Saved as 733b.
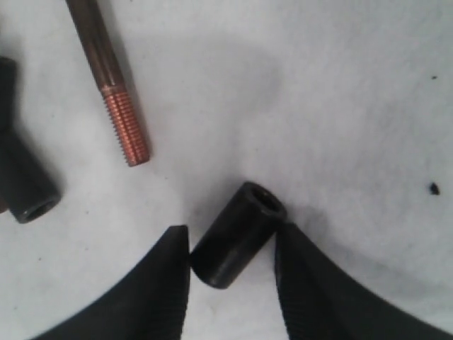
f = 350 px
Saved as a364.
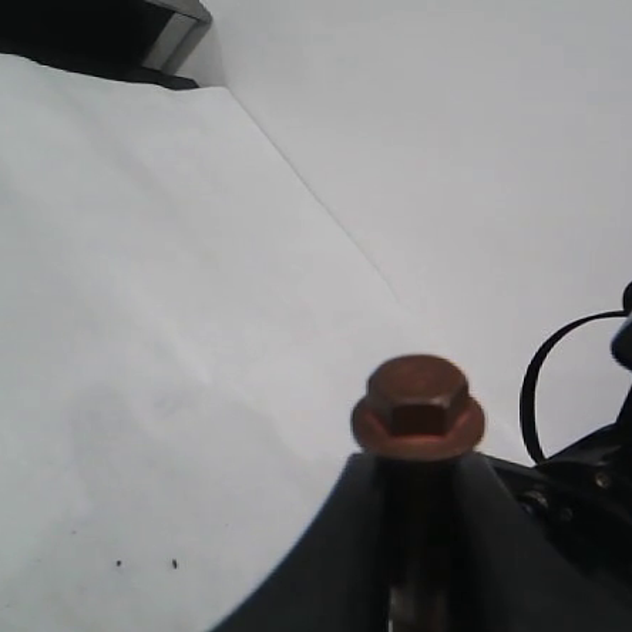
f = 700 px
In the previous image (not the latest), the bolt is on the left.
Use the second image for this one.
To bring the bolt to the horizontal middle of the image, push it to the left.
